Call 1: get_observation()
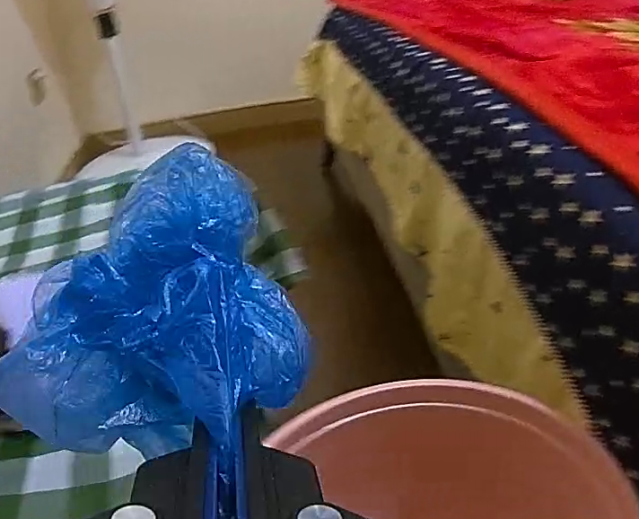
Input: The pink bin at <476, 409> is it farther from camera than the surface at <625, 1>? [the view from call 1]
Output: no
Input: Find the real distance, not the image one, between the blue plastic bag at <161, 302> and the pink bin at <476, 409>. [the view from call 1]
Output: 28.0 cm
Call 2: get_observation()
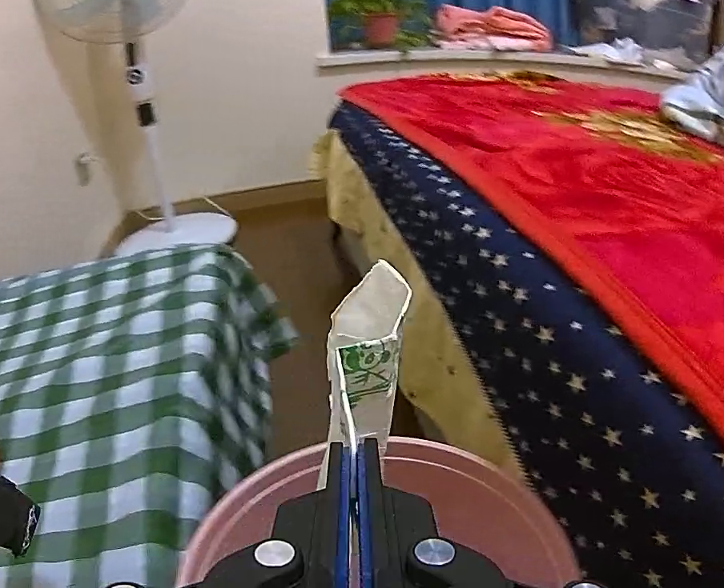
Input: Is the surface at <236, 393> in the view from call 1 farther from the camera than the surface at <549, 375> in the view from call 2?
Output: no
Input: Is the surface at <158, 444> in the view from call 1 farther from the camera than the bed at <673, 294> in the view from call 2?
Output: no
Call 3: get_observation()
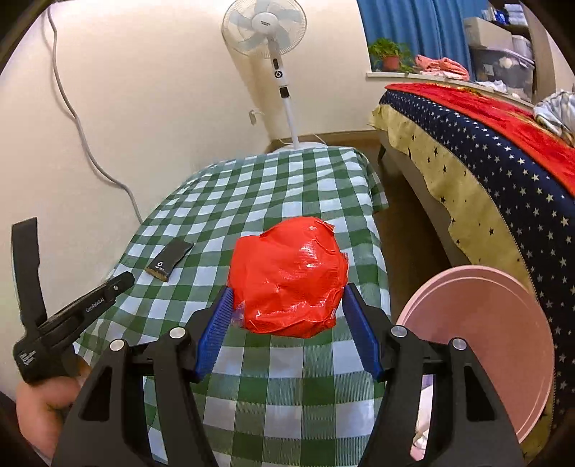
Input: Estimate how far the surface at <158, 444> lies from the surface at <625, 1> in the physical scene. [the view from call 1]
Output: 112.3 cm
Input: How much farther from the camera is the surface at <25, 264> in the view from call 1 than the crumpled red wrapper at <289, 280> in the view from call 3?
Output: 39.2 cm
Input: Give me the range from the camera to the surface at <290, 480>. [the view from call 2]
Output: 33.3 cm
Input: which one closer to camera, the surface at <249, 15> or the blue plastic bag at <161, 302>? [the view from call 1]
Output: the blue plastic bag at <161, 302>
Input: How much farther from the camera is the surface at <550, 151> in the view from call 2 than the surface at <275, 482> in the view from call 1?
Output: 35.5 cm
